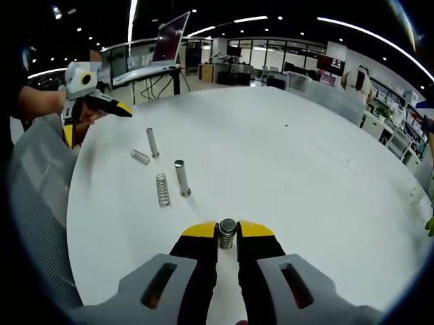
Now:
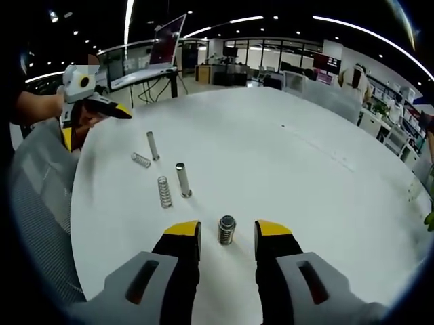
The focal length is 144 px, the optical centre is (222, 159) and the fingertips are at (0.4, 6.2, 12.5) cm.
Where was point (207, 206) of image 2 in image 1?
[205, 206]
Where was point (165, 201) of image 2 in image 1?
[162, 200]
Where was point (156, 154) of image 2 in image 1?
[155, 150]
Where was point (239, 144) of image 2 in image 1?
[241, 143]
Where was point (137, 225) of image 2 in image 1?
[134, 223]
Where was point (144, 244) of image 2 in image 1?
[140, 243]
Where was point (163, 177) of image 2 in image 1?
[162, 175]
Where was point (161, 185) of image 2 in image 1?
[159, 182]
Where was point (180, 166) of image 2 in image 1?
[179, 163]
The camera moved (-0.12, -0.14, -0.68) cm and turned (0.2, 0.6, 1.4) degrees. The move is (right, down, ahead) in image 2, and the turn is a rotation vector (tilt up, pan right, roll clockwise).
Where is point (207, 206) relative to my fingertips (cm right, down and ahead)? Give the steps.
Match in image 1: (205, 206)
Lens distortion: small
Without the rotation = (205, 206) rotated by (-0.2, -0.6, -1.4) degrees = (205, 207)
Disparity in x = 205 - 207 = -2 px, too small to triangulate
Depth: about 19.5 cm
Right of the camera: about -2.2 cm
Down from the camera: about 6.7 cm
From the fingertips = (right, down, depth) - fingertips = (-2.2, 6.7, 19.5) - (0.4, 6.2, 12.5) = (-2.6, 0.5, 7.0) cm
Is that point where the fingertips would close? no
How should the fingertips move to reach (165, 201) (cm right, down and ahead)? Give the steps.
Match in image 1: (162, 200)
Lens distortion: small
Without the rotation = (162, 200) rotated by (-0.2, -0.6, -1.4) degrees = (161, 202)
Disparity in x = 161 - 165 = -4 px, too small to triangulate
Depth: about 19.3 cm
Right of the camera: about -8.4 cm
Down from the camera: about 6.2 cm
From the fingertips = (right, down, depth) - fingertips = (-8.4, 6.2, 19.3) - (0.4, 6.2, 12.5) = (-8.8, 0.0, 6.8) cm
Is that point where the fingertips would close? no
